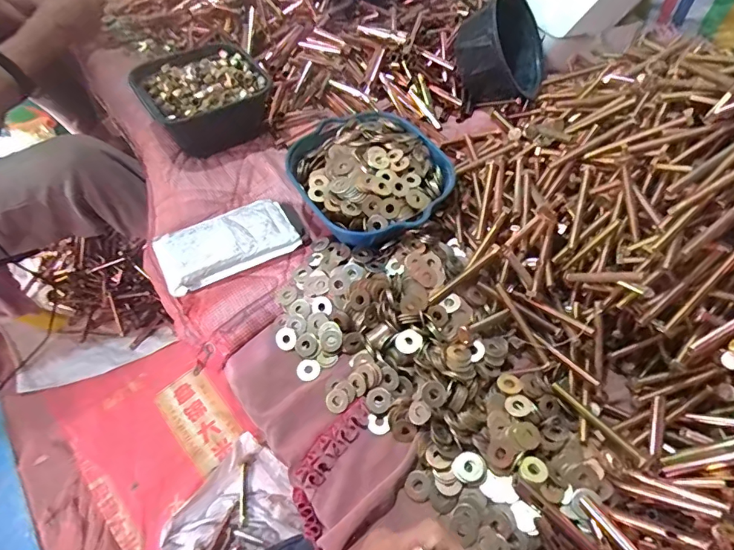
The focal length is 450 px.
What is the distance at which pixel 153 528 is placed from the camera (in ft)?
2.72

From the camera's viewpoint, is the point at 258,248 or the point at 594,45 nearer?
the point at 258,248

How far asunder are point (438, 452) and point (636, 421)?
0.656 feet

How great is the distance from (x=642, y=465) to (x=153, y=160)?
0.70m

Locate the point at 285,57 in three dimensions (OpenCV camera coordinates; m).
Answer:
(-0.137, -0.363, 0.759)

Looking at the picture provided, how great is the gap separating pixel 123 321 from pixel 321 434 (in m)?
0.78

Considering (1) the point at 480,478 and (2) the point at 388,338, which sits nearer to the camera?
(1) the point at 480,478

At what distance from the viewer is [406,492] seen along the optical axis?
427 mm

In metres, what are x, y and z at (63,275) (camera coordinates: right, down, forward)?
(-0.705, 0.001, 1.053)

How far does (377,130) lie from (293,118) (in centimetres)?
16.9

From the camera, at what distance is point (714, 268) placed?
419 millimetres

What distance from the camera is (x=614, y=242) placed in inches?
19.17

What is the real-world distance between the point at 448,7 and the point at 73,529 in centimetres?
114.3

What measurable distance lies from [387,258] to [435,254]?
0.06 m

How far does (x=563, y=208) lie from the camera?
0.52 meters

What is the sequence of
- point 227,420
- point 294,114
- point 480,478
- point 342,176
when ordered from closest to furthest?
point 480,478 < point 342,176 < point 294,114 < point 227,420

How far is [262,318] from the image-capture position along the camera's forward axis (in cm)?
52.9

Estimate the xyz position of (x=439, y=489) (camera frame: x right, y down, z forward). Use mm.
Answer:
(68, 199, 422)

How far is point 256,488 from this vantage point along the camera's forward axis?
0.85 metres

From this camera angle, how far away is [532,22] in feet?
2.32

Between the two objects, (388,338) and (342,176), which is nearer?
(388,338)

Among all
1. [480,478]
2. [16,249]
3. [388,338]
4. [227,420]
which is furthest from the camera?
[227,420]

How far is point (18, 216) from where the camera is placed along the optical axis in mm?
713
